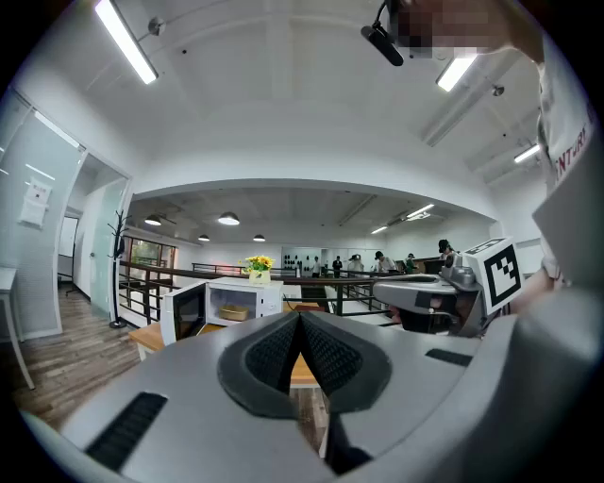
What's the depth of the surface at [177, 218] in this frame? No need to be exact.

Around 391 cm

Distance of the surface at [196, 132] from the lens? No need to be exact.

Around 160 cm

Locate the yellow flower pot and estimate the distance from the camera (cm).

[259, 266], 74 cm

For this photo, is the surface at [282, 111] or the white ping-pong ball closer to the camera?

I can't find the white ping-pong ball in this picture.

